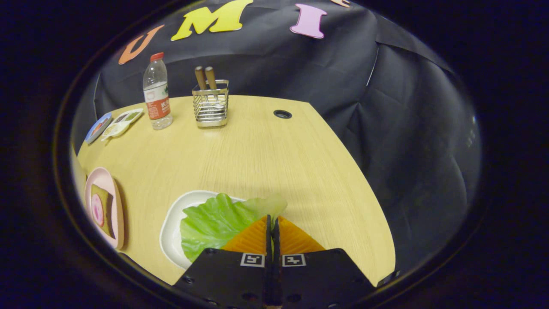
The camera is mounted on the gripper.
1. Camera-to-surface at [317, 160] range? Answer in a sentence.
Along the camera's viewing axis, the surface at [317, 160] is 11.3 in out.
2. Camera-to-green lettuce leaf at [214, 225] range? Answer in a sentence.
Along the camera's viewing axis, the green lettuce leaf at [214, 225] is 5.1 in out.
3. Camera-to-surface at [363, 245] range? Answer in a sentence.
Along the camera's viewing axis, the surface at [363, 245] is 5.8 in out.
